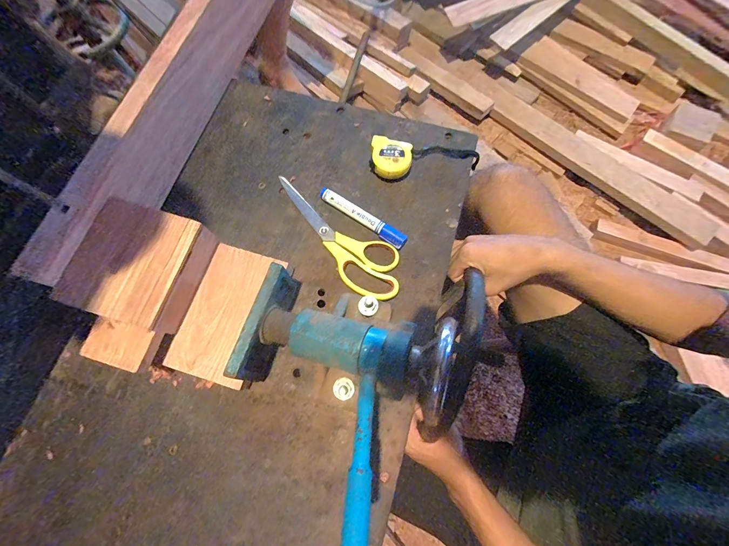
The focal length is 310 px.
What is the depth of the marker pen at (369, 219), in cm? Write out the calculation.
Opposite edges: (320, 193), (405, 244)
Real size parallel to the image plane ≈ 13.7 cm
Size in pixels = √((405 − 320)² + (244 − 193)²) = 99 px
Depth = focal length × real size ÷ size in pixels = 310 × 13.7 ÷ 99 = 42.9 cm
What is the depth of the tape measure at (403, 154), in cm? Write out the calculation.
Opposite edges: (370, 154), (474, 169)
Real size parallel to the image plane ≈ 15.3 cm
Size in pixels = √((474 − 370)² + (169 − 154)²) = 105 px
Depth = focal length × real size ÷ size in pixels = 310 × 15.3 ÷ 105 = 45.2 cm
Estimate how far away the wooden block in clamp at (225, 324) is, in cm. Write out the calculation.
Opposite edges: (248, 250), (200, 378)
Real size parallel to the image plane ≈ 17.1 cm
Size in pixels = √((248 − 200)² + (378 − 250)²) = 137 px
Depth = focal length × real size ÷ size in pixels = 310 × 17.1 ÷ 137 = 38.7 cm
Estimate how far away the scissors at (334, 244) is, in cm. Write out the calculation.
Opposite edges: (279, 180), (400, 258)
Real size parallel to the image plane ≈ 19.8 cm
Size in pixels = √((400 − 279)² + (258 − 180)²) = 144 px
Depth = focal length × real size ÷ size in pixels = 310 × 19.8 ÷ 144 = 42.6 cm
